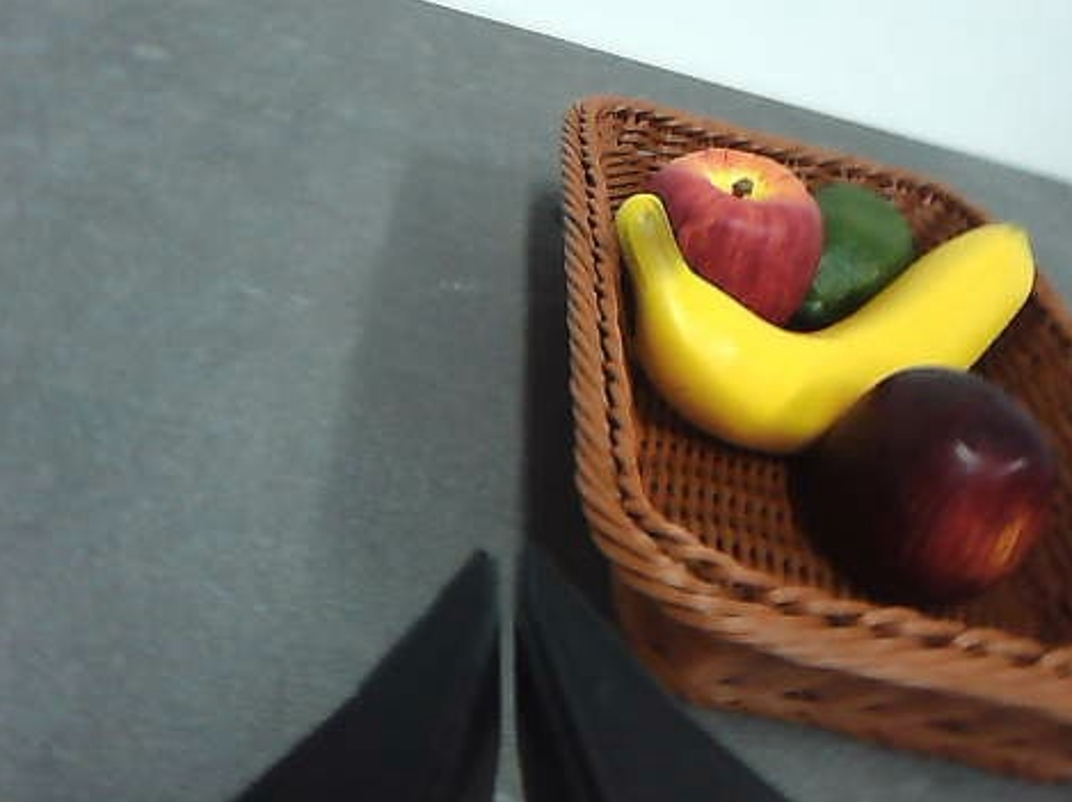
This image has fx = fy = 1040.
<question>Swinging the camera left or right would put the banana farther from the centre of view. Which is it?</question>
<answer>left</answer>
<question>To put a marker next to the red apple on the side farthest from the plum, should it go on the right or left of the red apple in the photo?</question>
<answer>left</answer>
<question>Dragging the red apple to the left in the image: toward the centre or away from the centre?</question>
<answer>toward the centre</answer>
